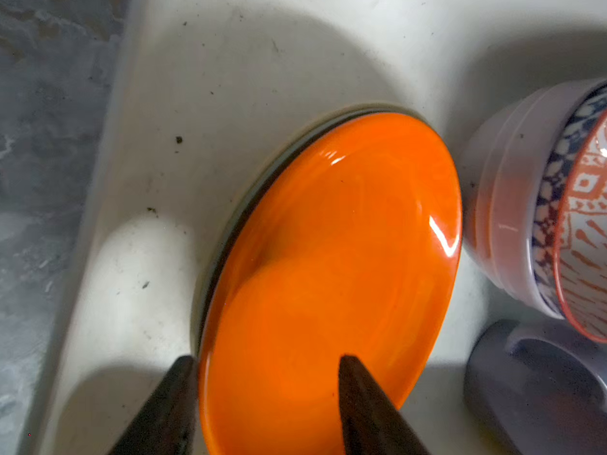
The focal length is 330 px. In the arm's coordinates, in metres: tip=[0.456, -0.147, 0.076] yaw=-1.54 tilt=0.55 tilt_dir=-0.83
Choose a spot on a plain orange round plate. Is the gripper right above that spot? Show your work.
Plain orange round plate: pixel (338, 276)
Where the gripper would land: (237, 332)
Gap right in the picture ≈ 0.050 m
Gap up in the picture ≈ 0.009 m
Picture right, in the arm's axes = (cos(yaw), sin(yaw)) = (cos(-1.54), sin(-1.54)) = (0.031, -1.000)
Picture up, in the arm's axes = (-sin(yaw), cos(yaw)) = (1.000, 0.031)
Move = gap right × picture right + gap up × picture up = 0.050 × (0.031, -1.000) + 0.009 × (1.000, 0.031) = (0.011, -0.050) m
Target = tip + move = (0.456, -0.147) + (0.011, -0.050) = (0.467, -0.197) m
Distance to move = √(0.011² + (-0.050)²) = 0.051 m
Lined up (within 0.02 m)? 0.051 ≥ 0.02, so no
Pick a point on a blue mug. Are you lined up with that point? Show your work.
Blue mug: pixel (592, 422)
Where the gripper would land: (237, 332)
Gap right in the picture ≈ 0.197 m
Gap up in the picture ≈ -0.081 m
Picture right, in the arm's axes = (cos(yaw), sin(yaw)) = (cos(-1.54), sin(-1.54)) = (0.031, -1.000)
Picture up, in the arm's axes = (-sin(yaw), cos(yaw)) = (1.000, 0.031)
Move = gap right × picture right + gap up × picture up = 0.197 × (0.031, -1.000) + (-0.081) × (1.000, 0.031) = (-0.075, -0.200) m
Target = tip + move = (0.456, -0.147) + (-0.075, -0.200) = (0.381, -0.347) m
Distance to move = √((-0.075)² + (-0.200)²) = 0.214 m
Lined up (within 0.02 m)? 0.214 ≥ 0.02, so no
